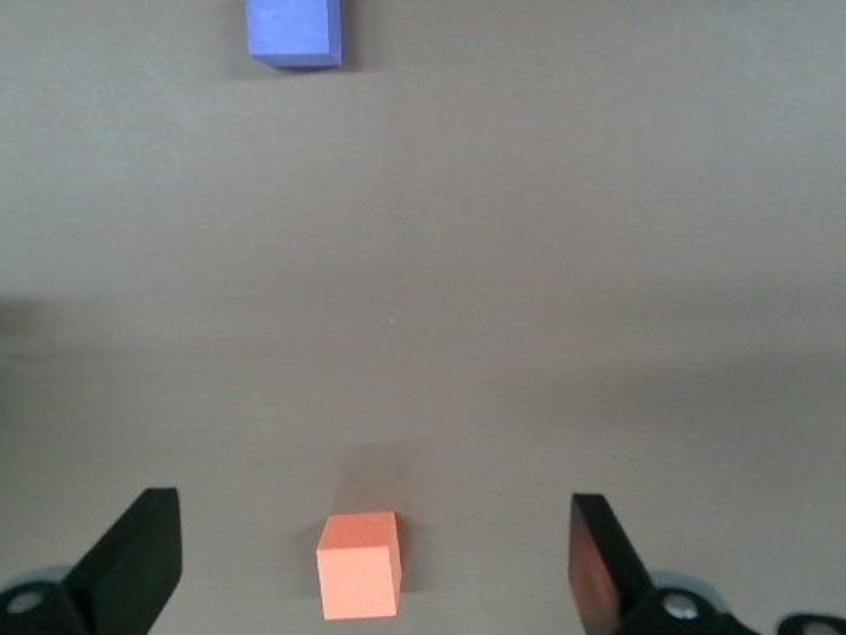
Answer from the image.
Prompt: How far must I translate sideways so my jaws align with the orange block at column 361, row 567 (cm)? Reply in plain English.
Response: Estimate: 3.7 cm left.

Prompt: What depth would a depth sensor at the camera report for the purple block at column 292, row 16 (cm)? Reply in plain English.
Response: Roughly 47.5 cm from the viewpoint.

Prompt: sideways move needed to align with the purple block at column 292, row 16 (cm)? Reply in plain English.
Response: About 8.1 cm left.

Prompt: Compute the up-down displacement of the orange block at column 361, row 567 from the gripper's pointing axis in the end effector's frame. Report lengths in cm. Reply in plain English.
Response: Estimate: 22.9 cm down.

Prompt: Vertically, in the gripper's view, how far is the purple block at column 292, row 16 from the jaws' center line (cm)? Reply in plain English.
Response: Approximately 20.0 cm up.

